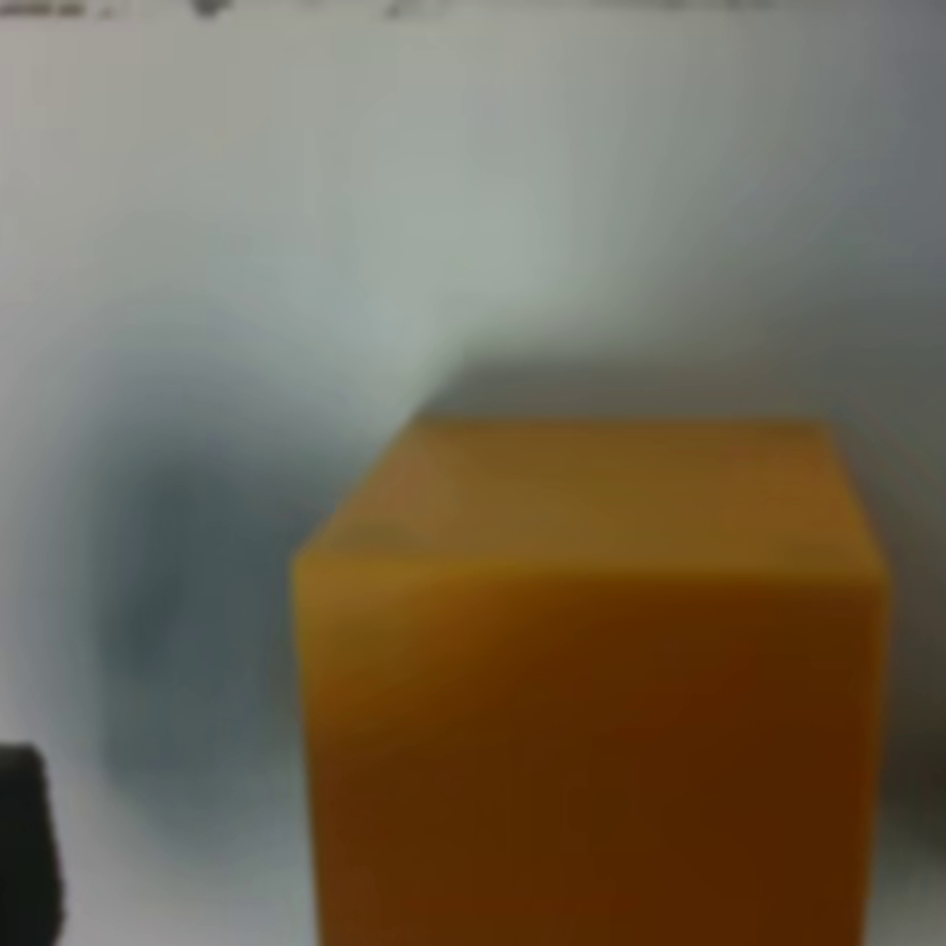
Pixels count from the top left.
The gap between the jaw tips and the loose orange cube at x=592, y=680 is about 35 mm.
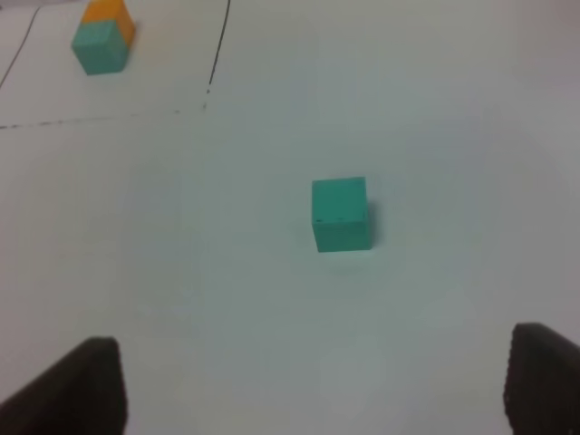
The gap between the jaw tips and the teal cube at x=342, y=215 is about 275 mm.
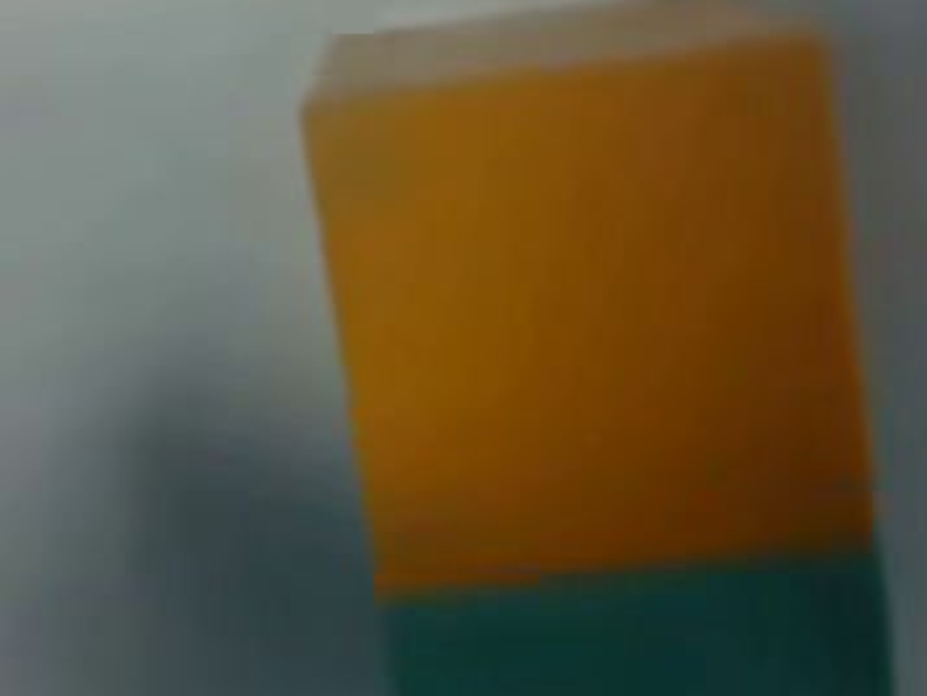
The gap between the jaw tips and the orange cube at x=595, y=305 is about 28 mm.
